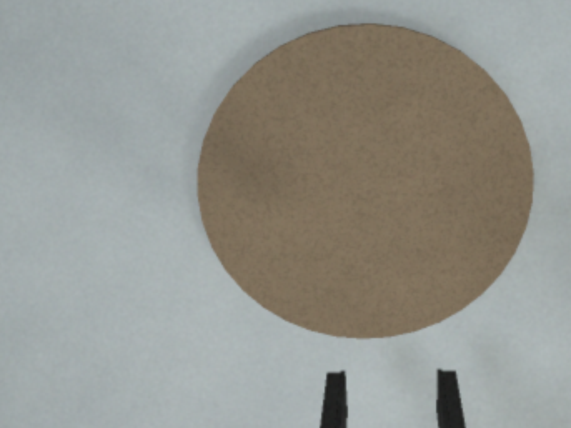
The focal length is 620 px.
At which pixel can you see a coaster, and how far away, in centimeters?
[365, 180], 17.4 centimeters

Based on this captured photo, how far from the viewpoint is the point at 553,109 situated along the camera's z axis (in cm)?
16.4

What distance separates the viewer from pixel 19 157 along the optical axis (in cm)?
18.7

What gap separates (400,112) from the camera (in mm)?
165

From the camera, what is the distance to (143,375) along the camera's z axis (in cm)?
21.4

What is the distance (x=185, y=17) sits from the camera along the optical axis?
166 mm

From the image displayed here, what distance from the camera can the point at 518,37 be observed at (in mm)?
158
